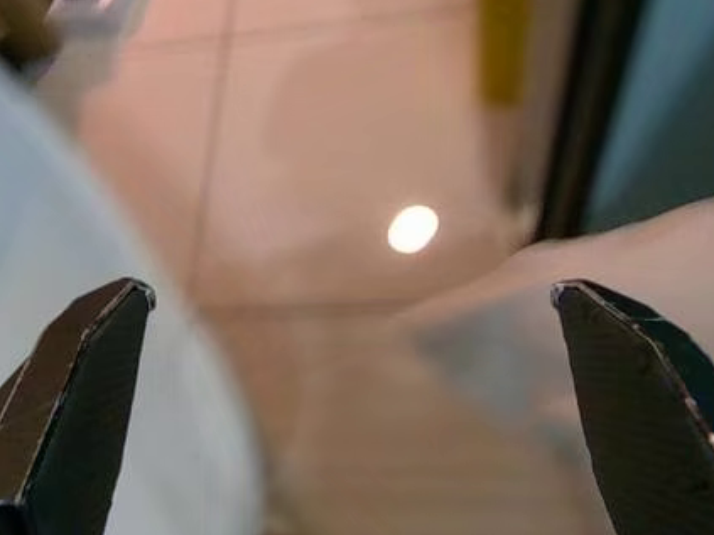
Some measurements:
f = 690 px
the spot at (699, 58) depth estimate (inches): 17.1
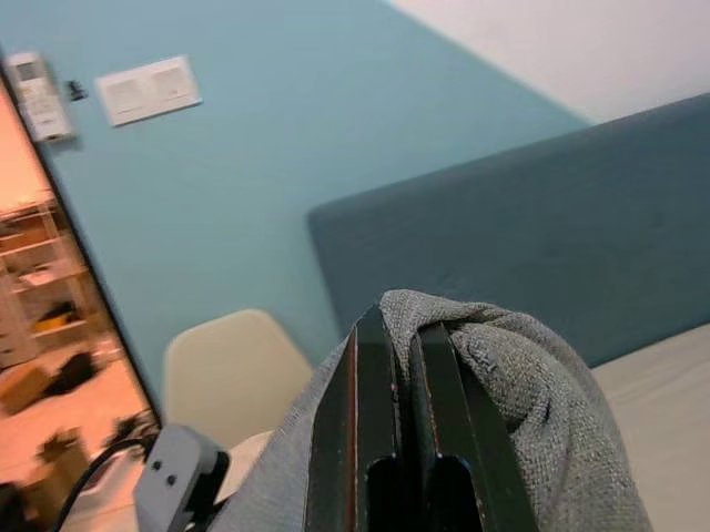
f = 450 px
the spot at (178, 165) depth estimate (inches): 34.4
